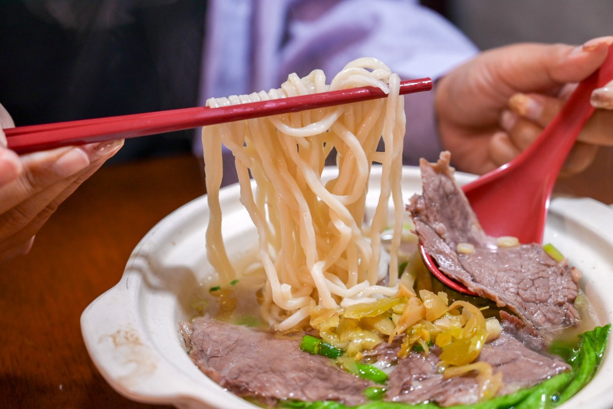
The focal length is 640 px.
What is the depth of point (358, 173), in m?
0.276
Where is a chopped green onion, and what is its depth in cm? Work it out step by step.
Location: (319, 347)
Edges: (300, 341), (340, 354)
Size in the image = √((340 - 300)² + (354 - 341)²) = 42 px
Physical size ≈ 1.7 cm
Depth = focal length · physical size / size in the image = 640 · 1.7 / 42 = 25.9 cm
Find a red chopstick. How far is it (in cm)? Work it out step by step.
Location: (185, 117)
Edges: (7, 139), (429, 84)
Size in the image = √((429 - 7)² + (139 - 84)²) = 426 px
Physical size ≈ 15.9 cm
Depth = focal length · physical size / size in the image = 640 · 15.9 / 426 = 23.9 cm
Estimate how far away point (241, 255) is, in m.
0.339
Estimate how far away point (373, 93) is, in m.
0.261
